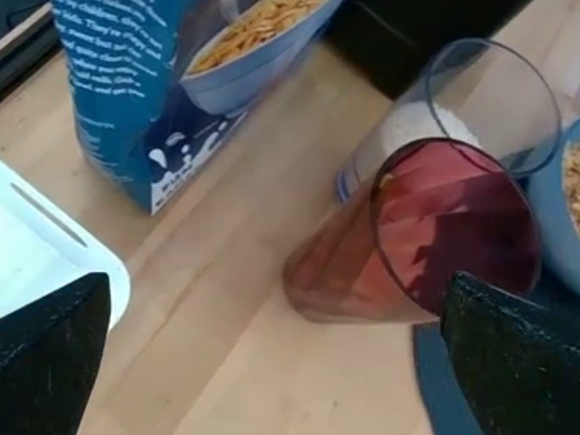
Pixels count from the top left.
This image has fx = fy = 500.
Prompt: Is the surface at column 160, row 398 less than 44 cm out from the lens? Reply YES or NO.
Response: YES

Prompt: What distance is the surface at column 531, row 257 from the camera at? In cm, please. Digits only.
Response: 25.0

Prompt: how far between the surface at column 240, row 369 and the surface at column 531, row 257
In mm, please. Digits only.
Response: 194

